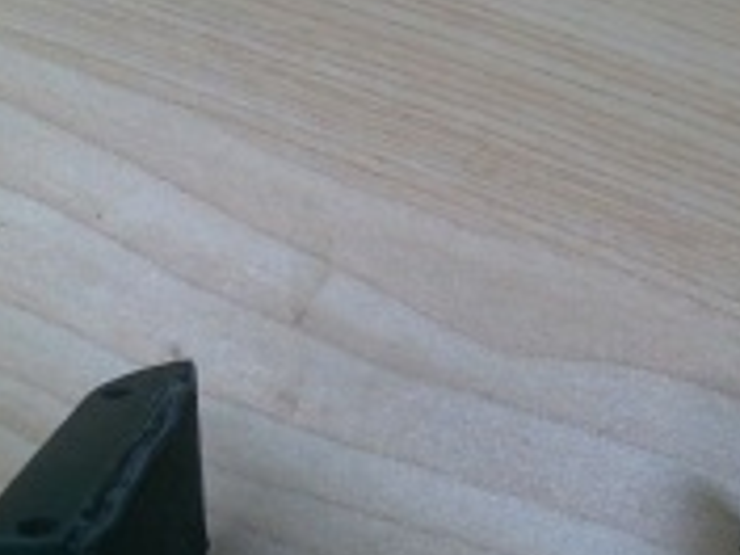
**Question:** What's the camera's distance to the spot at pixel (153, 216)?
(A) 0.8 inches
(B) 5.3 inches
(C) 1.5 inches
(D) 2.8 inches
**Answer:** B

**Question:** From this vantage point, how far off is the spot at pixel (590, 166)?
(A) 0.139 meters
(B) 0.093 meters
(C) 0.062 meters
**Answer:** A

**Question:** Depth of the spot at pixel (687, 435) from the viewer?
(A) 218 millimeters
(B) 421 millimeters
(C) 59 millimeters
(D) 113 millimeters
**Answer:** D

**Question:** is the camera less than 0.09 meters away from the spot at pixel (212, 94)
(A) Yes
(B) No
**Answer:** B

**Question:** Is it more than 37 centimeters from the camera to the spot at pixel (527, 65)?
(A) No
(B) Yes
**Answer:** A

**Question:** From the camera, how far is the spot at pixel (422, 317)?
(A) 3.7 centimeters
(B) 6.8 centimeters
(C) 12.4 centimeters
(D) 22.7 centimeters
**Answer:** C

